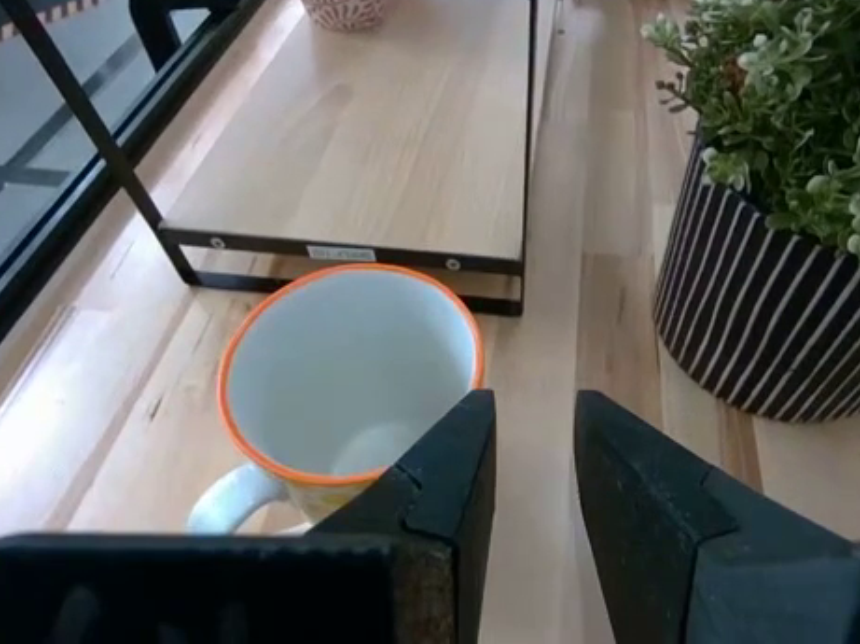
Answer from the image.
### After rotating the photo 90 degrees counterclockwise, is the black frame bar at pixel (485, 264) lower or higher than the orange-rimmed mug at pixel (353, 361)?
higher

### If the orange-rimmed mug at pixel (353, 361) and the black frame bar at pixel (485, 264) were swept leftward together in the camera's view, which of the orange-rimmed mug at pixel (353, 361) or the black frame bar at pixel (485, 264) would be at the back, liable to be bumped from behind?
the black frame bar

